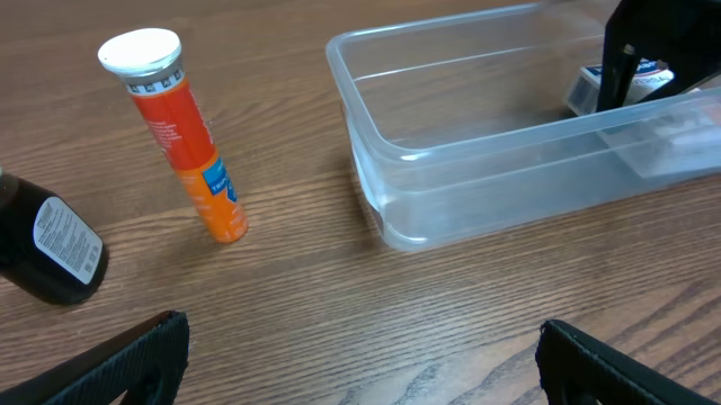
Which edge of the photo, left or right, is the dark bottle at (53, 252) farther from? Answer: Right
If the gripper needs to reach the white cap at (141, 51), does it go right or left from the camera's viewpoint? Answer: Left
